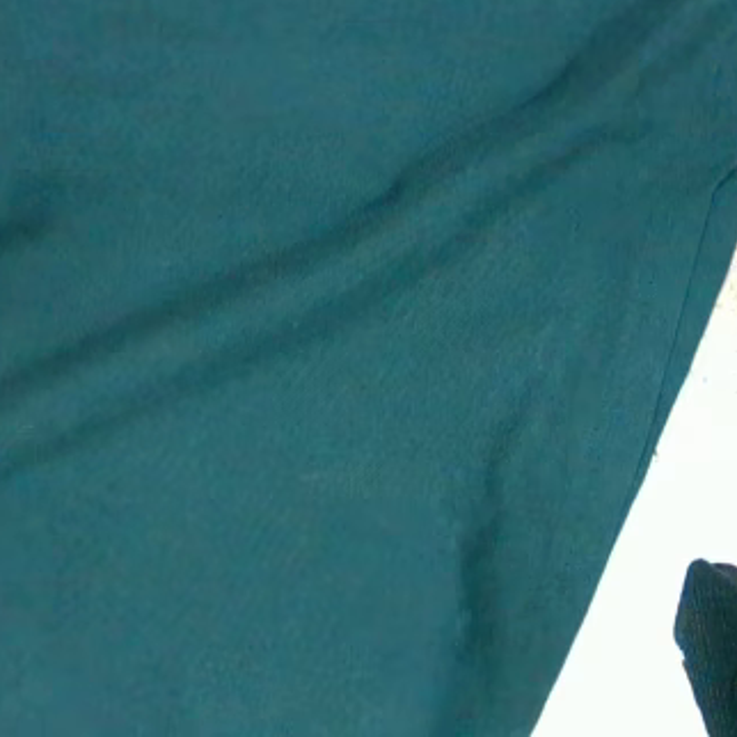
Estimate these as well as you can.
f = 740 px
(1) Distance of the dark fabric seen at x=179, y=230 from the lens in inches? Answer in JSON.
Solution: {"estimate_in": 10.1}
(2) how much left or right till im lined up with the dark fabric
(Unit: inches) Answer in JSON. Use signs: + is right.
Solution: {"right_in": -2.2}
